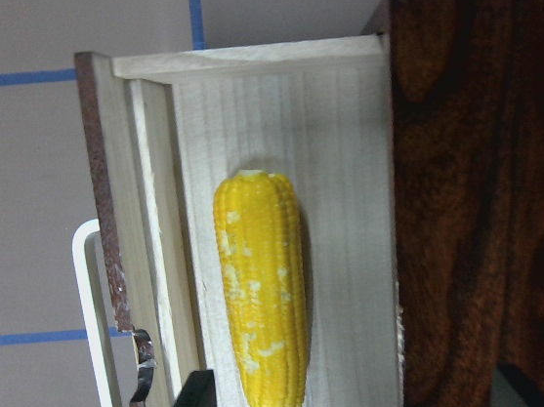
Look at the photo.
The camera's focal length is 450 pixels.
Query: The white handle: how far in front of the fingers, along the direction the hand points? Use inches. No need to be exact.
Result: 4
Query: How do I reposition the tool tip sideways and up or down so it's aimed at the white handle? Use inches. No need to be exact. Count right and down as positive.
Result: (-6, -1)
